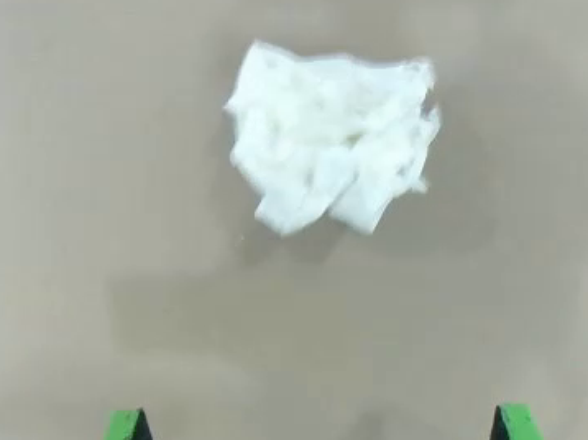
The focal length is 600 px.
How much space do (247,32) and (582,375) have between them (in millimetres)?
163

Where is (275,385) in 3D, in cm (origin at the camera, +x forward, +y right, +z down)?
(20.3, -0.7, 5.7)

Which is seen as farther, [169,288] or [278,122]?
[169,288]

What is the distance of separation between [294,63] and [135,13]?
0.175ft

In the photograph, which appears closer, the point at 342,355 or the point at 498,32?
the point at 498,32

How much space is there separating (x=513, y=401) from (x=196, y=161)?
137 millimetres

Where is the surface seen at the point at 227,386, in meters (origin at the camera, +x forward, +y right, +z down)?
(0.205, -0.024, 0.058)

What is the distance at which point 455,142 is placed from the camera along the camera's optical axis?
6.88 inches

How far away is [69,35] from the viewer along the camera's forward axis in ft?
0.58

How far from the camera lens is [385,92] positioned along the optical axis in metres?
0.16

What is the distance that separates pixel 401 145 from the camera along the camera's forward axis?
159 millimetres

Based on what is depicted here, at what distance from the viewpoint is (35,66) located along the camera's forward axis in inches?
7.06

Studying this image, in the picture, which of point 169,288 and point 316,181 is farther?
point 169,288

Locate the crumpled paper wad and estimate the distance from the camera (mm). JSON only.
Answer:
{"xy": [335, 160], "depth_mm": 158}

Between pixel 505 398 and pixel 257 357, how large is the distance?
0.09 metres

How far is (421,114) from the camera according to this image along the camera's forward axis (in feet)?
0.55

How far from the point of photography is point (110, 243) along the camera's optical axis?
194 mm

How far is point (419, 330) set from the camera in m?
0.19
